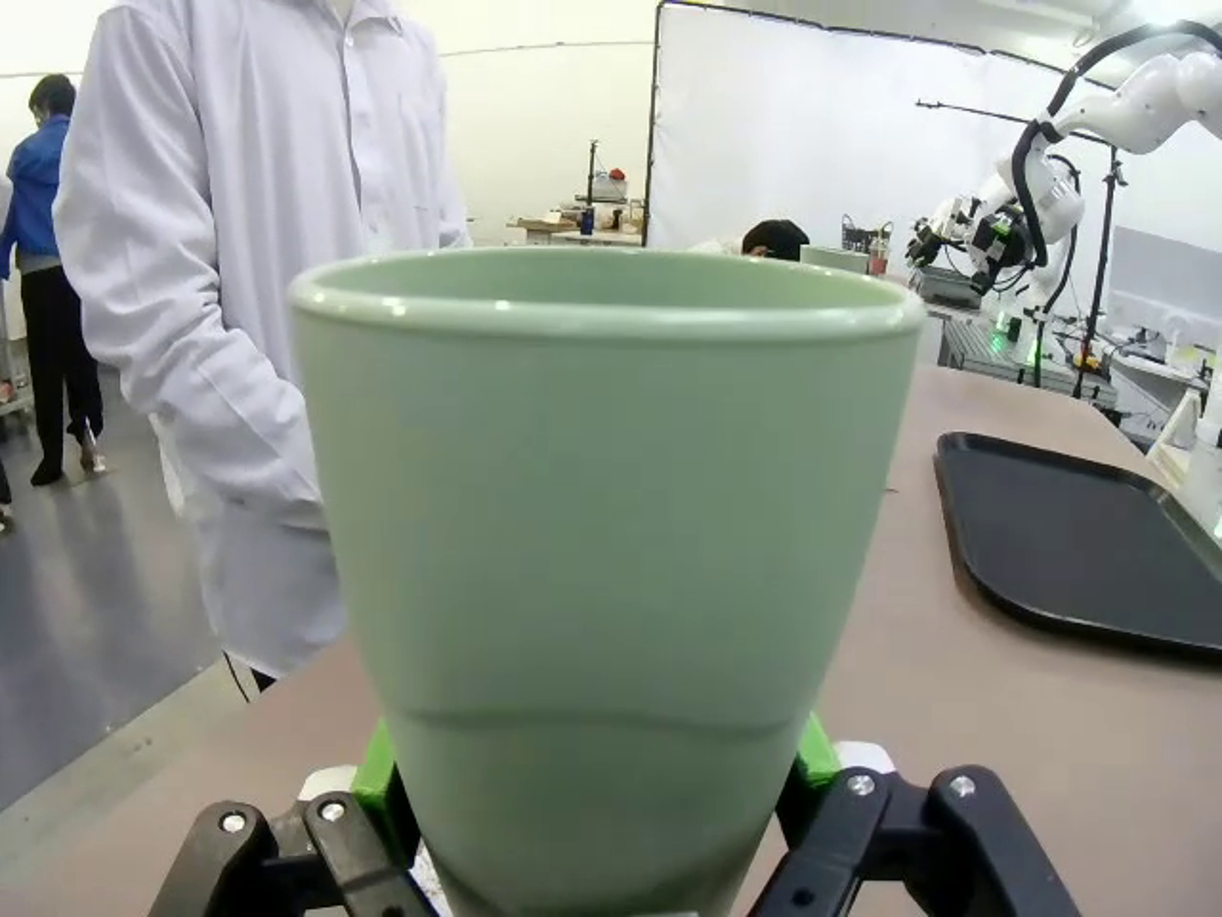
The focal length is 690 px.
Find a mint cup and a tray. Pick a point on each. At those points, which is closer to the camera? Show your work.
Mint cup: pixel (604, 463), depth: about 5.5 cm
Tray: pixel (1075, 545), depth: about 42.8 cm
Depths: 5.5 < 42.8
Closer: mint cup
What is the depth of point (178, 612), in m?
1.645
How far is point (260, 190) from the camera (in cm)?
45.7
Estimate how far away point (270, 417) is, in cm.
48.0
